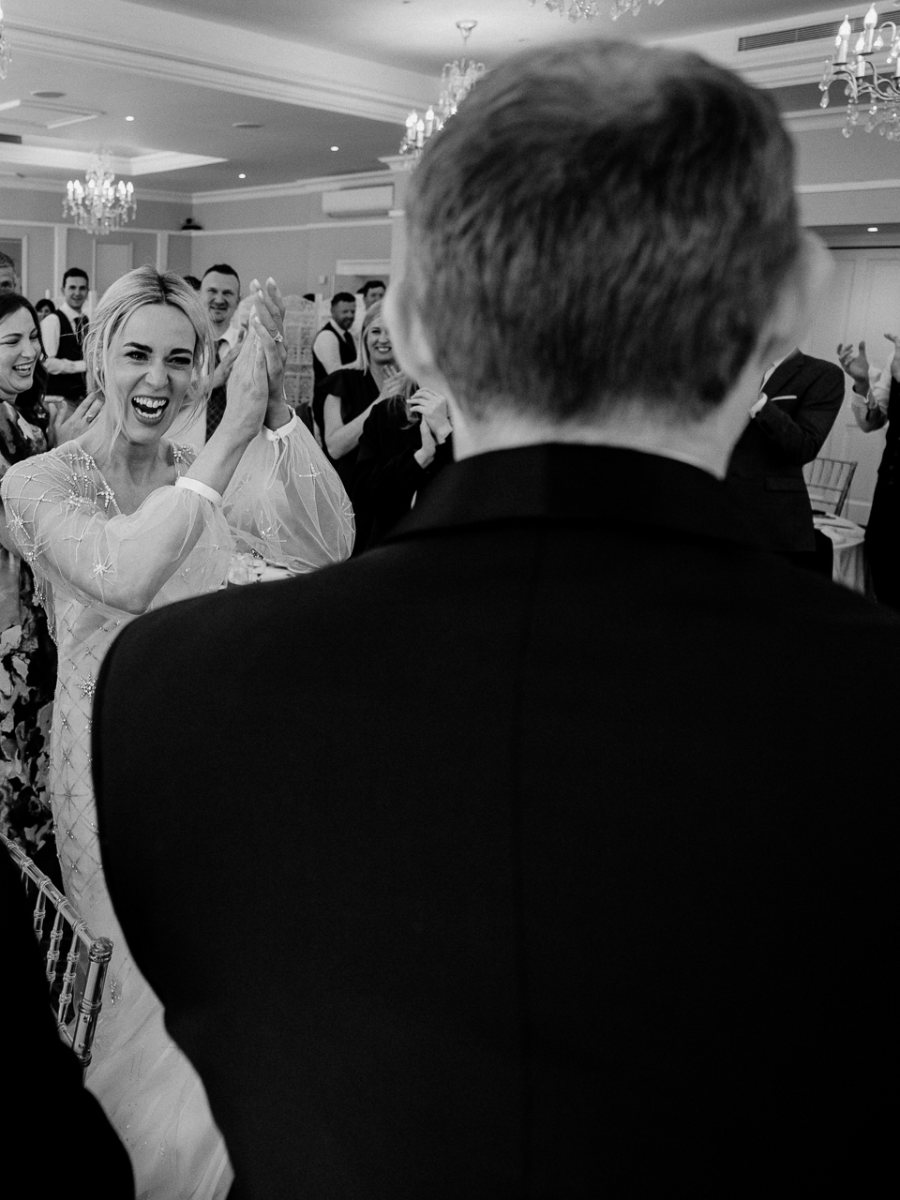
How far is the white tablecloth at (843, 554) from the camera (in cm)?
535.2
